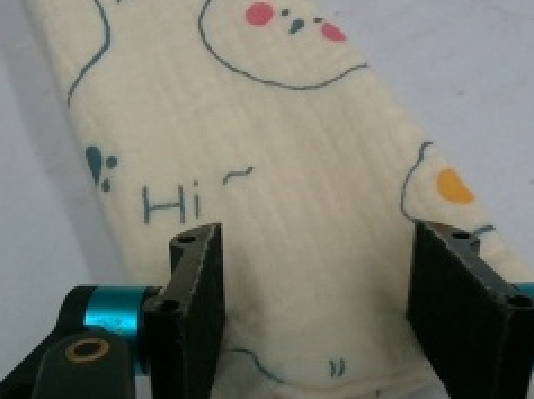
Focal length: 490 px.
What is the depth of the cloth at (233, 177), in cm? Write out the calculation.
True size: about 7.6 cm
Edges: (112, 227), (399, 111)
Size in pixels = sqrt((399 - 112)^2 + (227 - 111)^2) = 310 px
Distance from the camera = focal length * true size / size in pixels = 490 * 7.6 / 310 = 12.0 cm
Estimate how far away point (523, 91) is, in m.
0.142
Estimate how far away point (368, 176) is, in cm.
11.6
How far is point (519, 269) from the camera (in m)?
0.100
